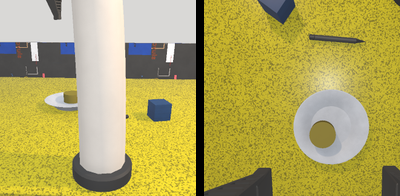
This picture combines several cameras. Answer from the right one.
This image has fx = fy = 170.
[INFO] claw tip to the plate distance: 8.9 in.
[INFO] in-plane offset from the gripper's centerline to the pen: 0.6 in right, 6.2 in up.
[INFO] the cube horizontal side vs hand: Left.
